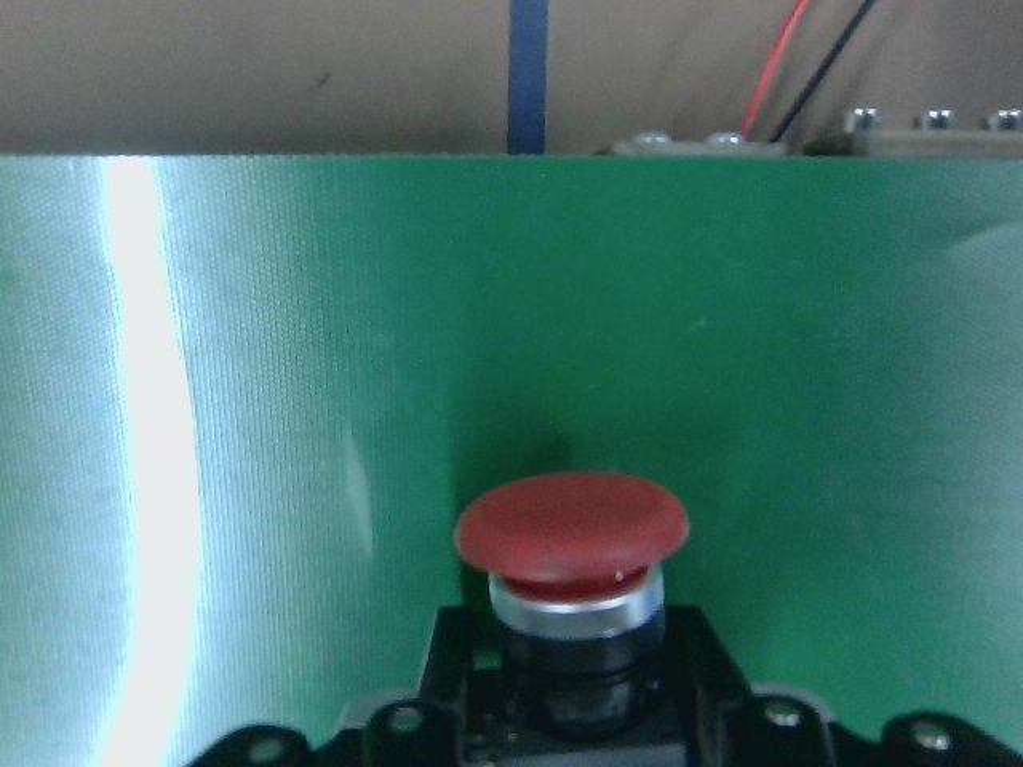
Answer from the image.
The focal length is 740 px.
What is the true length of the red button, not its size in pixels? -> 4.1cm
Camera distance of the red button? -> 12.5cm
